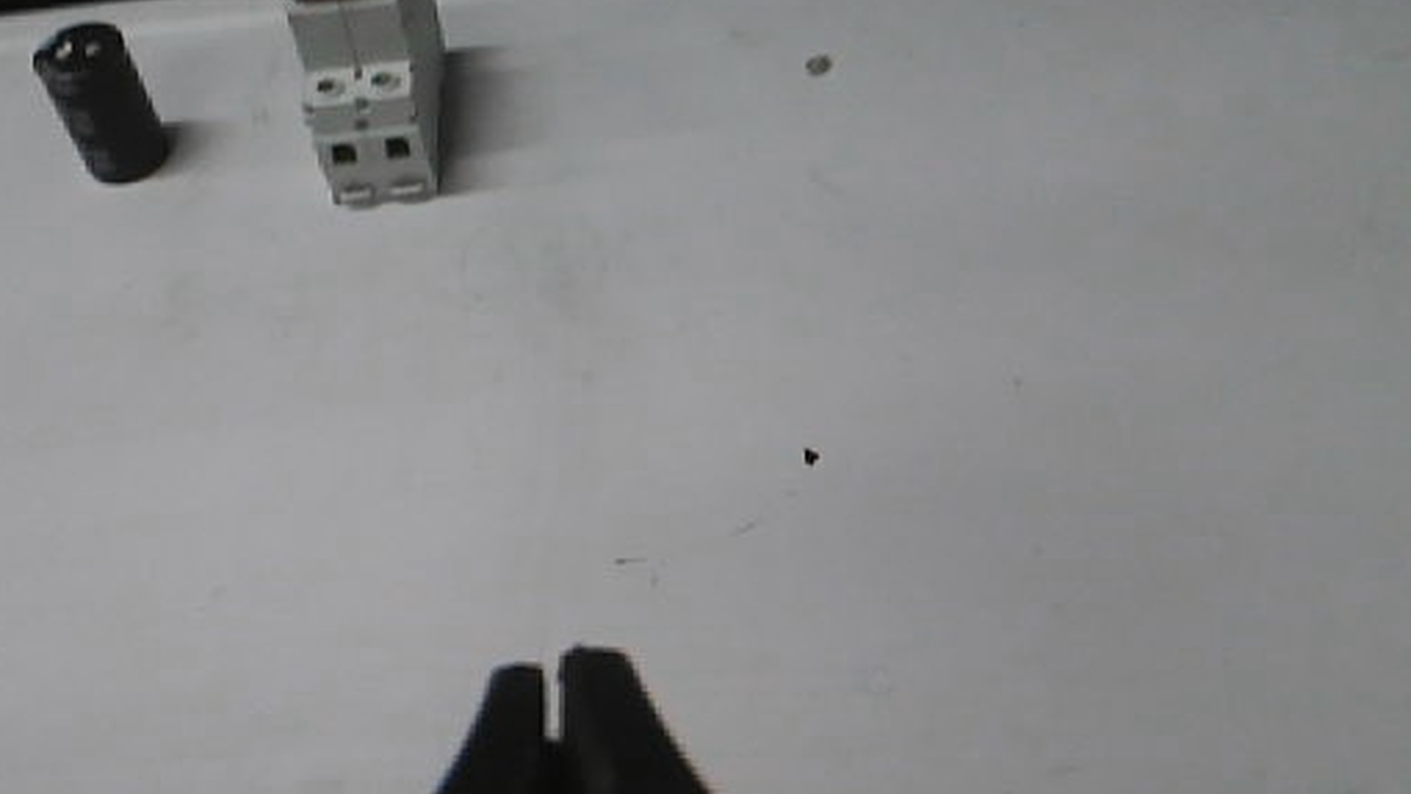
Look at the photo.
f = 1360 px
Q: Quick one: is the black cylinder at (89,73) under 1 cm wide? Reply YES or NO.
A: NO
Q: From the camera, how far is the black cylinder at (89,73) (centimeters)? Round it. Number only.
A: 44
